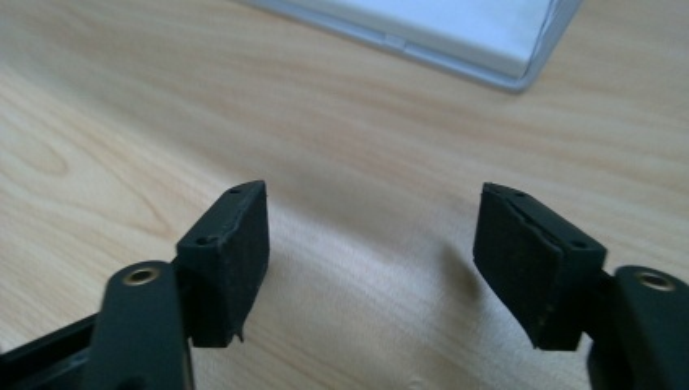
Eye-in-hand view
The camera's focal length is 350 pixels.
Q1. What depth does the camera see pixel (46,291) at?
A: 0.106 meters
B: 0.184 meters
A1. A

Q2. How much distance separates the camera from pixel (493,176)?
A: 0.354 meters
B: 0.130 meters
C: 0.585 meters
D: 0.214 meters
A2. B

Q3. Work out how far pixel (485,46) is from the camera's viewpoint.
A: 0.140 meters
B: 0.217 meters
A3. A

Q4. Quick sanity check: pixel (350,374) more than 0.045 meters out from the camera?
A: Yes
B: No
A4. A

